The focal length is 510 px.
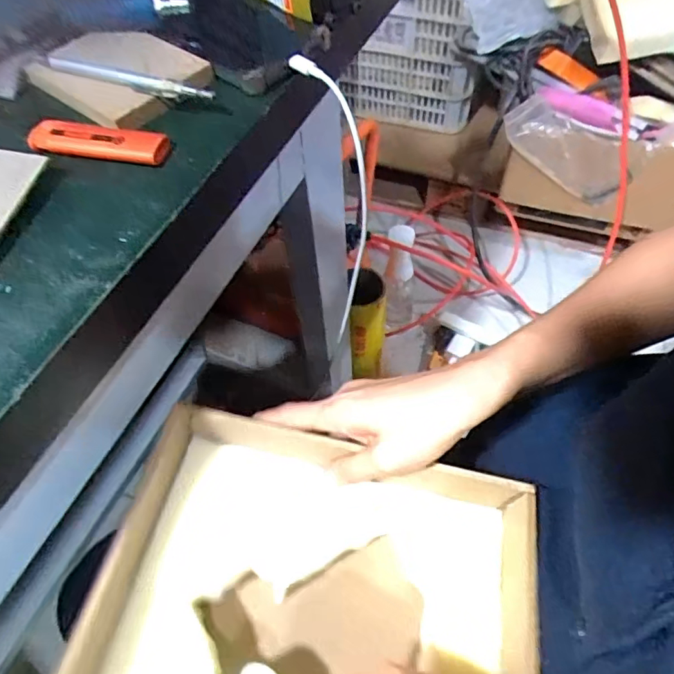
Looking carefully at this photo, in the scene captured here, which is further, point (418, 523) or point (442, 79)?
point (442, 79)

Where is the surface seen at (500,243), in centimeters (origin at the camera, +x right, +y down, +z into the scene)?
(41.1, -23.5, 128.5)

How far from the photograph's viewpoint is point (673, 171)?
2.963 ft

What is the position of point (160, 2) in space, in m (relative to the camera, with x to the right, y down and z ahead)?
(-0.118, -0.224, 0.343)

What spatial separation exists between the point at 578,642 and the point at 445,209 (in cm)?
110.0

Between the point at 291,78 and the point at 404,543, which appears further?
the point at 404,543

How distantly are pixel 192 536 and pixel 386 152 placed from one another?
1.050 m

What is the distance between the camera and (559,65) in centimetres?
91.1

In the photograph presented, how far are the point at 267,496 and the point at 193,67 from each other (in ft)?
0.993

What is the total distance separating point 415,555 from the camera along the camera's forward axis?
14.92 inches

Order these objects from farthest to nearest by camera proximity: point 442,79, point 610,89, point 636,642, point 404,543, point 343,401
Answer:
1. point 442,79
2. point 610,89
3. point 404,543
4. point 343,401
5. point 636,642

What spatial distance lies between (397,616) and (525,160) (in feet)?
2.734

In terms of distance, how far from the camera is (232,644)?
354mm

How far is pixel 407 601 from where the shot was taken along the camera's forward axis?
0.377 meters

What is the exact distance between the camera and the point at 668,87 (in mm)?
890

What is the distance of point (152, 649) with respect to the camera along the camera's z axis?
1.049ft

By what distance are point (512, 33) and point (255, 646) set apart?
1029 millimetres

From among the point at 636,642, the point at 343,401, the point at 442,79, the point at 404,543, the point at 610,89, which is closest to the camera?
the point at 636,642

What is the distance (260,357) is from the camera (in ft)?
3.023

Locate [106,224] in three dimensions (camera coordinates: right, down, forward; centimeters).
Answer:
(-12.6, -6.2, 28.0)

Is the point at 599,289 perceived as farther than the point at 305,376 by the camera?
No

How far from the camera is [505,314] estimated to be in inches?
44.90

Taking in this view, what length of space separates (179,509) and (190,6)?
34.6cm
